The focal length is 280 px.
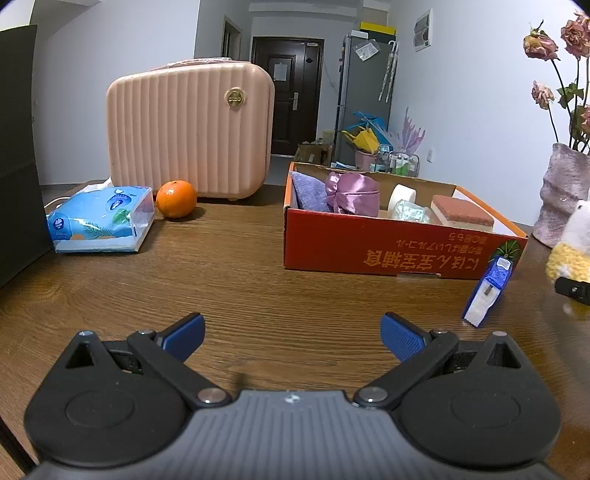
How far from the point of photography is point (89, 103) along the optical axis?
2.17 meters

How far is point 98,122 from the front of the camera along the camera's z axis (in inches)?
90.06

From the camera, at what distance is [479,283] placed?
21.7 centimetres

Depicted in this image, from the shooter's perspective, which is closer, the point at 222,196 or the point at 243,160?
the point at 243,160

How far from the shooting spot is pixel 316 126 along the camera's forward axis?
4.38 meters

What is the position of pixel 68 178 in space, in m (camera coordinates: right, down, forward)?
(-2.946, -0.890, 2.623)

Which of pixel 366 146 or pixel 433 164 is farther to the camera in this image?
pixel 366 146

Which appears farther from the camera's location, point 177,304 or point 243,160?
point 243,160

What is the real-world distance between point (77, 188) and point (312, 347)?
67.8cm

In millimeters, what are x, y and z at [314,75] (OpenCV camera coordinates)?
(338, -2837, 3931)

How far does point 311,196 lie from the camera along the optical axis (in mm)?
360

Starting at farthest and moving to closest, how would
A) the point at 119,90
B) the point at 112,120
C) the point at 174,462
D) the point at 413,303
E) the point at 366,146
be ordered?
the point at 366,146
the point at 112,120
the point at 119,90
the point at 413,303
the point at 174,462

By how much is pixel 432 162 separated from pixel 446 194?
1.39 m

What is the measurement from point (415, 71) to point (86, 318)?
100.86 inches

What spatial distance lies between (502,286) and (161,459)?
0.27 m

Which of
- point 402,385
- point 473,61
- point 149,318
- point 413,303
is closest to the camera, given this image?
point 402,385

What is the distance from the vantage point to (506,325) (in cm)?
22.7

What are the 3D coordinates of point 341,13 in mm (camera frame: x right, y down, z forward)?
(737, -3637, 3093)

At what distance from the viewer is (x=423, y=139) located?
1752 millimetres

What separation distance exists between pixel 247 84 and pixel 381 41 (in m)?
2.89

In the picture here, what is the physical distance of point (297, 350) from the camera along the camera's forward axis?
7.97 inches

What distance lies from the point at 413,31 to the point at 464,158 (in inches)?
60.03

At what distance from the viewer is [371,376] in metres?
0.18
